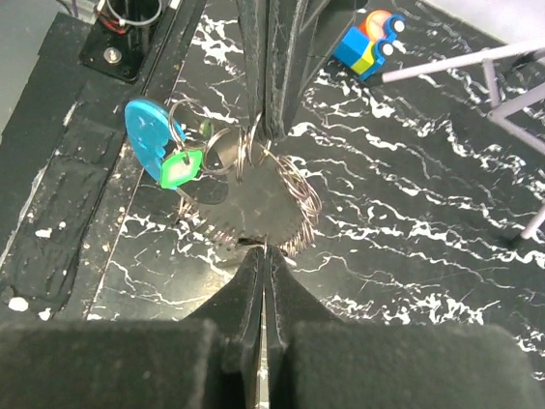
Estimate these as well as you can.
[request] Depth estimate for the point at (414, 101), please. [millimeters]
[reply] 600 mm or so.
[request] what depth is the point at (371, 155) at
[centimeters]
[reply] It's 55.4 cm away.
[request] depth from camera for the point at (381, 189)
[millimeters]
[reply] About 548 mm.
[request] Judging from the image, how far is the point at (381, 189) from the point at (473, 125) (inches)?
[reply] Roughly 8.7 in in a straight line.
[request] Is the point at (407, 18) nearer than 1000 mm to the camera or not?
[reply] yes
